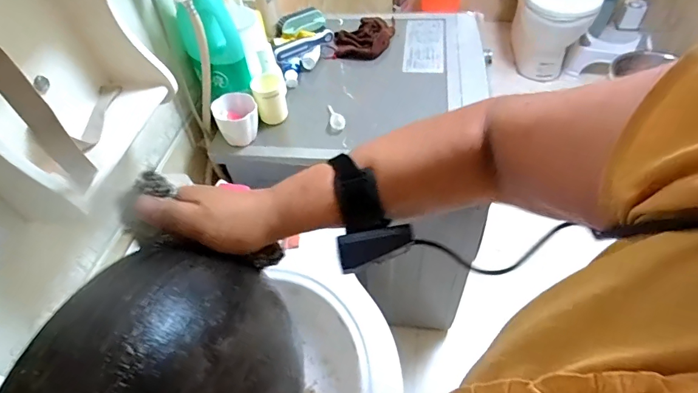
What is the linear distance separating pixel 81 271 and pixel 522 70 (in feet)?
7.617

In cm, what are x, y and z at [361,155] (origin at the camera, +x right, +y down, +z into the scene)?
(1.1, -3.7, 36.6)

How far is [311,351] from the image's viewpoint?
693 millimetres

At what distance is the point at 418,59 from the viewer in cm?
104.8

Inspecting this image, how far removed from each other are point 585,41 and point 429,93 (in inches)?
62.72

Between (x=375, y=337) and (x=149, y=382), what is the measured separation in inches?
16.73

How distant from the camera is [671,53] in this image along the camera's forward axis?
2.017 m

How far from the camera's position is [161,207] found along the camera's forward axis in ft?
1.037

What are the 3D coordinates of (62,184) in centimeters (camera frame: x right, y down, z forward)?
(-32.8, -1.4, 46.4)

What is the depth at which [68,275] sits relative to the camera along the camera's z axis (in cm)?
60.5

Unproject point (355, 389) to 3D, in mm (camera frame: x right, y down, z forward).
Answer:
(10, 286, 609)

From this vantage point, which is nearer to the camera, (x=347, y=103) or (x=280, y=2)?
(x=347, y=103)

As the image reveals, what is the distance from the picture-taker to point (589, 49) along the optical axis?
212.0 cm

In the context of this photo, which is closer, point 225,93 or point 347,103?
point 225,93

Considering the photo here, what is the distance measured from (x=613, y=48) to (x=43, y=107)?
2504mm

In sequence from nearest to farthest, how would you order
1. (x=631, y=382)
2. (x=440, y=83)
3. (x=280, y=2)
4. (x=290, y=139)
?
(x=631, y=382) < (x=290, y=139) < (x=440, y=83) < (x=280, y=2)

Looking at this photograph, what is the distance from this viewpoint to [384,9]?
99.94 inches

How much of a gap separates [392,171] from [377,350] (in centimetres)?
36.1

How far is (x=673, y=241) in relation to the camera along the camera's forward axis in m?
0.176

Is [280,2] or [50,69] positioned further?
[280,2]

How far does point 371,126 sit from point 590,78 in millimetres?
2023

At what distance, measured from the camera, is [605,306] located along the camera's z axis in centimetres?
19.0

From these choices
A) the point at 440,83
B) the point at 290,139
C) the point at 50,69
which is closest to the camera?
the point at 50,69
